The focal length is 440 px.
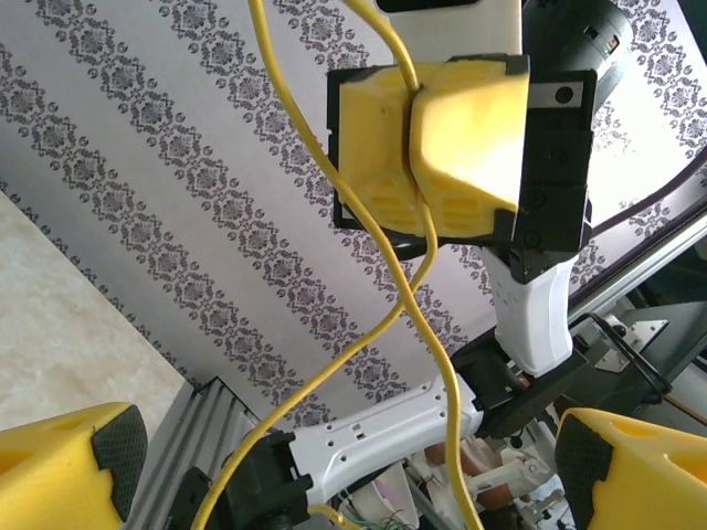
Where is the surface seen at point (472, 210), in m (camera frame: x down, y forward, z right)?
(-0.016, 0.116, 0.034)

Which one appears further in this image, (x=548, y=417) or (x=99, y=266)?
(x=99, y=266)

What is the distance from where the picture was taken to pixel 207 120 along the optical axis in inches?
25.03

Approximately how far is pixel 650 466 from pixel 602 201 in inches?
29.99

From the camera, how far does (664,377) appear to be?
55.5 centimetres

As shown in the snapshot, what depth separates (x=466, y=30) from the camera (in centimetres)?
16.3

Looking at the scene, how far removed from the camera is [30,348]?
0.434 metres

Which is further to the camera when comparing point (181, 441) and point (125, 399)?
point (181, 441)

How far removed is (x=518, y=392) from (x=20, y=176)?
728 millimetres

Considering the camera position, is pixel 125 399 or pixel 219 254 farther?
pixel 219 254

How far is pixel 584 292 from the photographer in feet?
2.411

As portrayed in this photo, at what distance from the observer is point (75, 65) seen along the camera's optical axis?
23.82 inches

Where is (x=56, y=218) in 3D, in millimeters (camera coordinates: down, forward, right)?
(-76, 645, -434)

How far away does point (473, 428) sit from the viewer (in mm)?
445

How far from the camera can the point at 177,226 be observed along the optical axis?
2.182 feet

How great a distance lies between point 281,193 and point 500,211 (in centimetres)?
58.1

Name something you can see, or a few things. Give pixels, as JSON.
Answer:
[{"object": "yellow cable", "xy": [443, 362]}]

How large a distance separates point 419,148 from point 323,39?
24.04 inches
